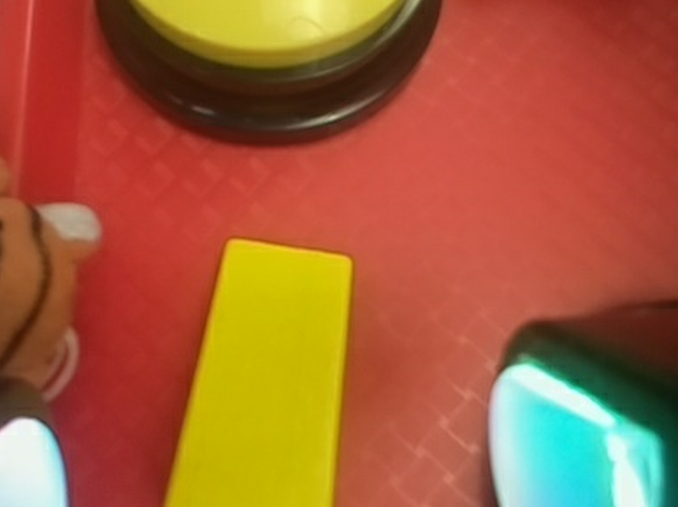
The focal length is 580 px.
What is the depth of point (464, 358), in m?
0.128
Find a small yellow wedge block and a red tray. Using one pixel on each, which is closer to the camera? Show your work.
Small yellow wedge block: pixel (252, 486), depth ~ 10.0 cm
Red tray: pixel (571, 160), depth ~ 14.1 cm
Comparison: 10.0 < 14.1
Closer: small yellow wedge block
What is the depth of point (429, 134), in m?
0.141
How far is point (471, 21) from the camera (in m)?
0.150
